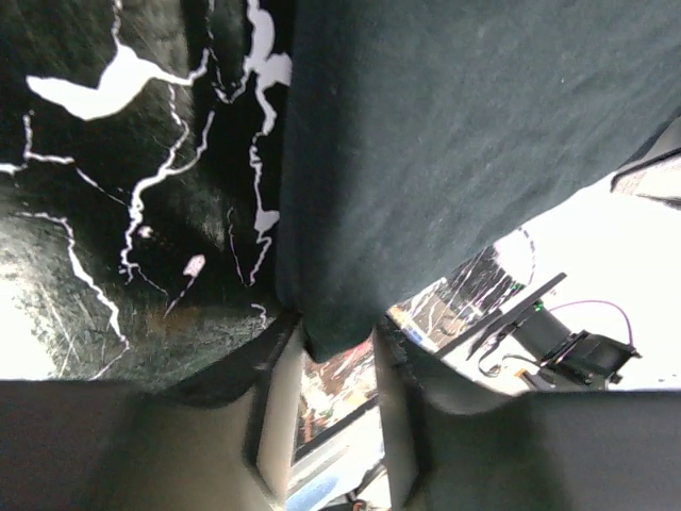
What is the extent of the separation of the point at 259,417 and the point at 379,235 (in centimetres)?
6.2

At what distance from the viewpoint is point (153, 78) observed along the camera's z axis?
0.211ft

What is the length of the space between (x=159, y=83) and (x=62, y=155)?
1.9 centimetres

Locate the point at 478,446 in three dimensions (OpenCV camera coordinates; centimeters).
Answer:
(1.3, 1.8, 4.0)

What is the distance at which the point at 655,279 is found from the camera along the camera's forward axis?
70.1 cm

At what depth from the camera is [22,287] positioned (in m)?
0.075

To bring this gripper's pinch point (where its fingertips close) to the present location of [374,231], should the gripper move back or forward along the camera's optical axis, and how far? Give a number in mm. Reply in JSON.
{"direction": "back", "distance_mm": 39}

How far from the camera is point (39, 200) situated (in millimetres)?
66

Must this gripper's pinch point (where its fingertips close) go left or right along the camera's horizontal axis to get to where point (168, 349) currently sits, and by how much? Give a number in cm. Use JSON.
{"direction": "left", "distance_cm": 4.8}

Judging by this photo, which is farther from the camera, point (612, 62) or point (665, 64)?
point (665, 64)

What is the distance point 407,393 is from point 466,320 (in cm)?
33.1

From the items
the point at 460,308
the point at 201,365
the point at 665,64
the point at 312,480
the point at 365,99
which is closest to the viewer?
the point at 365,99

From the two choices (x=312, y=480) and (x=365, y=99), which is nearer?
(x=365, y=99)

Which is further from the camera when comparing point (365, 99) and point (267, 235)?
point (267, 235)

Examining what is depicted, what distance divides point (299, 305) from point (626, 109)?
16.9 cm

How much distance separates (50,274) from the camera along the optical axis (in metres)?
0.077

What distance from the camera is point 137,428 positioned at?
0.034m

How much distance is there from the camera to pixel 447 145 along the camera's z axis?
0.352 ft

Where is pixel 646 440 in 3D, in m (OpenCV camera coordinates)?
(0.024, 0.014, 0.032)

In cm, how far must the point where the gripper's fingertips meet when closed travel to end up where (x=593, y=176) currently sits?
16.4

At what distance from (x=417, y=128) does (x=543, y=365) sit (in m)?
0.530

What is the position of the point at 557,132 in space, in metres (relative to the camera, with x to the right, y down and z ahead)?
(0.079, -0.047, 0.151)

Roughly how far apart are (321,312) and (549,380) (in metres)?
0.506

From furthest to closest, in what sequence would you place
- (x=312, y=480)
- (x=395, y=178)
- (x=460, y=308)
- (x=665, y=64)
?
1. (x=312, y=480)
2. (x=460, y=308)
3. (x=665, y=64)
4. (x=395, y=178)

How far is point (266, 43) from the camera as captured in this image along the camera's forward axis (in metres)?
0.072

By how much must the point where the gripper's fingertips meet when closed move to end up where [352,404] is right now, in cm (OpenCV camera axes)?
(1.0, 9.6, 18.1)

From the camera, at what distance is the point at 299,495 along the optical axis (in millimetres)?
489
